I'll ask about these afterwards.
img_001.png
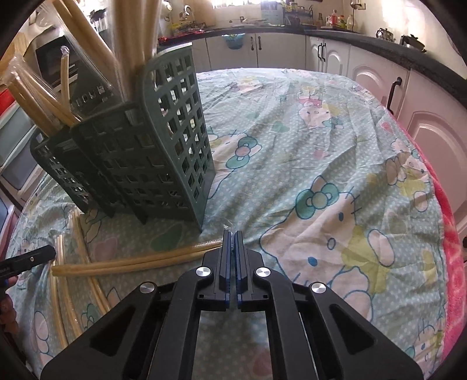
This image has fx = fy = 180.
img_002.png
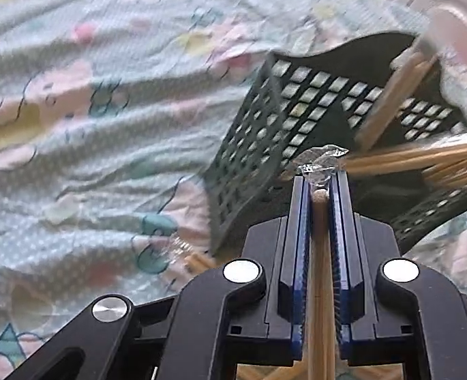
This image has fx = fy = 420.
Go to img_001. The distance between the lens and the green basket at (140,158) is 9 cm.
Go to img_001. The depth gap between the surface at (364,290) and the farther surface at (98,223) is 7 cm.
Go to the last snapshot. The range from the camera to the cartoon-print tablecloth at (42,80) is 30 cm.
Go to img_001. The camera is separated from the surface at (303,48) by 102 cm.
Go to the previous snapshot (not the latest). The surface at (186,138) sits 11 cm from the camera.
